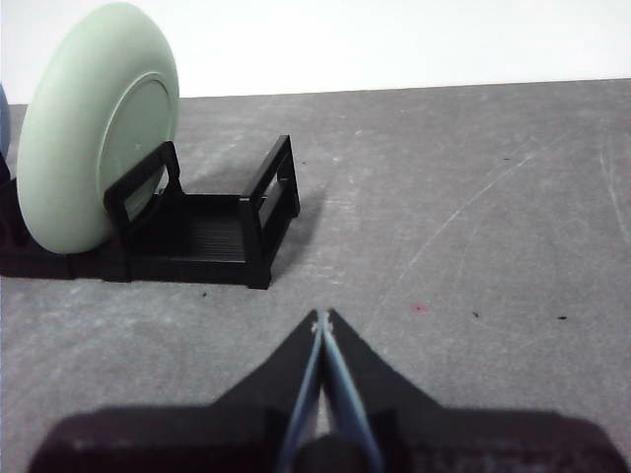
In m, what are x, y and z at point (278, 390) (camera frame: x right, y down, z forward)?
(-0.008, 0.029, 0.083)

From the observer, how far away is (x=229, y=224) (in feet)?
1.346

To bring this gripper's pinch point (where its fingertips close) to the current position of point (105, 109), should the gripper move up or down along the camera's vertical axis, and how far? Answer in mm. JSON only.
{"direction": "up", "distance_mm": 111}

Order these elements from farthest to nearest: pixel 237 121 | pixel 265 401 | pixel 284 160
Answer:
pixel 237 121
pixel 284 160
pixel 265 401

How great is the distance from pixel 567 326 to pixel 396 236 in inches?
5.73

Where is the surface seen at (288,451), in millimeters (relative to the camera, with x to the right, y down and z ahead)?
(-6, 37, 76)

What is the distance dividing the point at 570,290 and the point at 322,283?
172 mm

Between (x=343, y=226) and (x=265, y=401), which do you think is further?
(x=343, y=226)

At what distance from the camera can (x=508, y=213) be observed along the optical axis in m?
0.391

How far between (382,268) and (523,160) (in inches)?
9.32

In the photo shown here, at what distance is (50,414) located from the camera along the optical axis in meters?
0.258

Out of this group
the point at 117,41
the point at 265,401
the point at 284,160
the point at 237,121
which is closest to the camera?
the point at 265,401

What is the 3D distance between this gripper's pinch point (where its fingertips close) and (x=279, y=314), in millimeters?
193

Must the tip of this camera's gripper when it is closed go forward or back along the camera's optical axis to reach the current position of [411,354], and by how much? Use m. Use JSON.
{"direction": "forward", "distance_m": 0.149}

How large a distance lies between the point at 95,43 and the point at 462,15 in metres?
0.574

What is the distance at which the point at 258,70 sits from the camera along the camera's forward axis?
2.501 ft

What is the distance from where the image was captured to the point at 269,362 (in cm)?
9.5

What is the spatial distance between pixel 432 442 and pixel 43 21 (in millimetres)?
964

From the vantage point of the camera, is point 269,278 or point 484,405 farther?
point 269,278

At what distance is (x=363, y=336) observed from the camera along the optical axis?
0.288 meters

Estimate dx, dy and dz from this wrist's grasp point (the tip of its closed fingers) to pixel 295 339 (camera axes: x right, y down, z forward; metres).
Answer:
(-0.008, -0.004, -0.016)

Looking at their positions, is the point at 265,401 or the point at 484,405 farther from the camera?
the point at 484,405

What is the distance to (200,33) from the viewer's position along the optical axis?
29.37 inches

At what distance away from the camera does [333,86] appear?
757 millimetres

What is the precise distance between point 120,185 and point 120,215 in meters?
0.023

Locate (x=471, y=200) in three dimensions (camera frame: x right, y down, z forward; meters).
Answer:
(0.138, -0.032, 0.415)

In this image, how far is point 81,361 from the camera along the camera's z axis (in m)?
0.290
